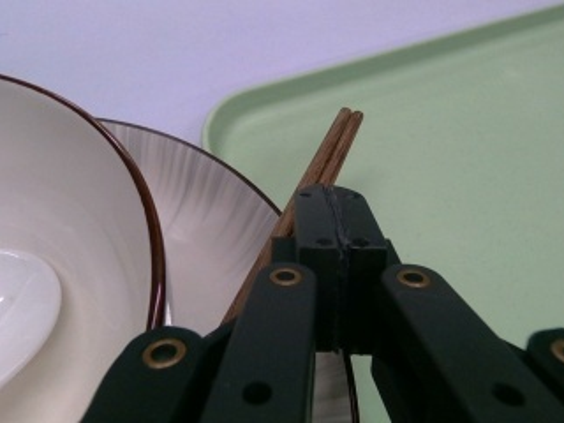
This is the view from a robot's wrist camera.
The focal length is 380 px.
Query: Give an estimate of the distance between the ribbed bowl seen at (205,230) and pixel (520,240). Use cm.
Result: approx. 12.9 cm
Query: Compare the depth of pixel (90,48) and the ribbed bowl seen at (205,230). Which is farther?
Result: pixel (90,48)
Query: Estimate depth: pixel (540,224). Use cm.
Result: approx. 16.4 cm
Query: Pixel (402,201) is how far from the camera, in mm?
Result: approx. 164 mm
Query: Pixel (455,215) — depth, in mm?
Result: approx. 162 mm
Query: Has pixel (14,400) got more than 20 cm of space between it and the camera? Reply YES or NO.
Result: NO
